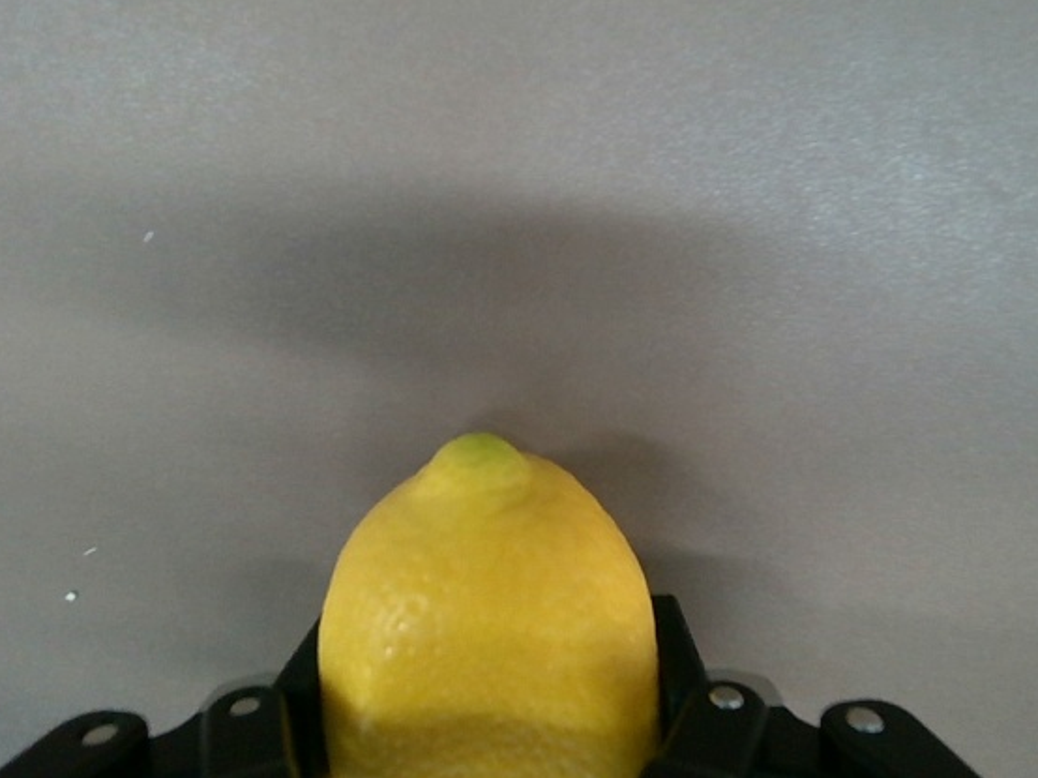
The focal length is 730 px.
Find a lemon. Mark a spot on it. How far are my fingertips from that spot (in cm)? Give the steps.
Where the fingertips would meet: pixel (504, 627), depth ≈ 16.4 cm
Lemon: pixel (486, 630), depth ≈ 10.8 cm
Ahead = object depth − fingertip depth = 10.8 − 16.4 = -5.6 cm
Right of the fingertips ≈ 0.1 cm
Down from the fingertips ≈ -2.0 cm
Total distance = √(ahead² + right² + down²) = √((-5.6)² + 0.1² + (-2.0)²) = 5.9 cm
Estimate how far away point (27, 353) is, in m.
0.178
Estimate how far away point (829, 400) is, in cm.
15.4
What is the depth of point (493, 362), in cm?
16.2
